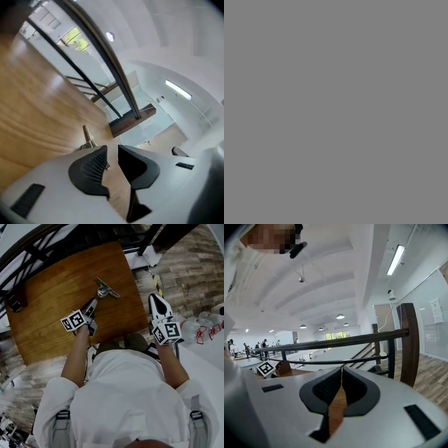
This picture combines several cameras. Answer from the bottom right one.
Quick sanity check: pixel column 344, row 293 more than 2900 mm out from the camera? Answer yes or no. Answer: yes
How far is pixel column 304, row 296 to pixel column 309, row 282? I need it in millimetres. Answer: I'd say 1062 mm.
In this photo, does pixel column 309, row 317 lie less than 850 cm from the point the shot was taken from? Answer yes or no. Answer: yes
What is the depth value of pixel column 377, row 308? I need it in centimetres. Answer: It's roughly 268.8 cm from the lens.
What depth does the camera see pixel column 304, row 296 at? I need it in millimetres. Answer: I'd say 3425 mm.
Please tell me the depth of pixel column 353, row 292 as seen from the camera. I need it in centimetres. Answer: 363.8 cm.
